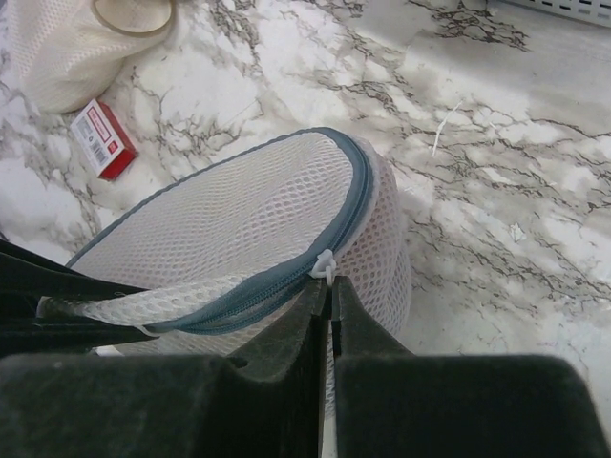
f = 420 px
Operator: width of the small red box?
Robot: 1.6 in
